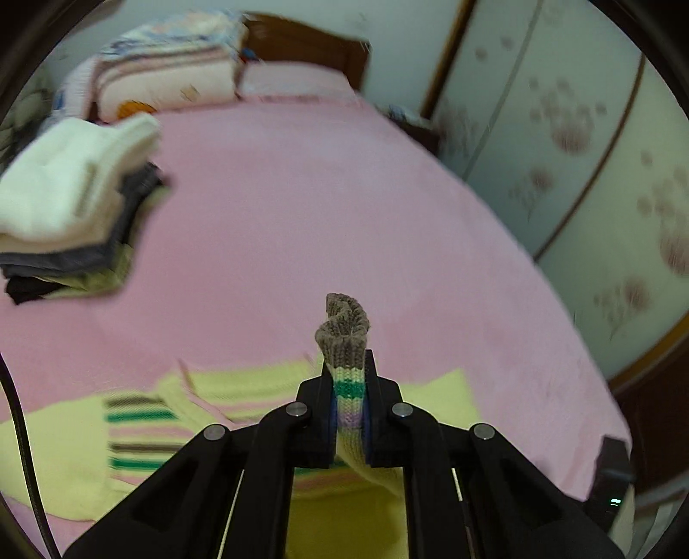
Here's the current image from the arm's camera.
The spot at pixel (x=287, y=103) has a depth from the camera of 93.8 cm.
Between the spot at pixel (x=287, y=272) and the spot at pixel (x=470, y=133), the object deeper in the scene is the spot at pixel (x=470, y=133).
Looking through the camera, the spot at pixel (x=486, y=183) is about 127.9 cm away.
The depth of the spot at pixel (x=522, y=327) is 35.4 cm.
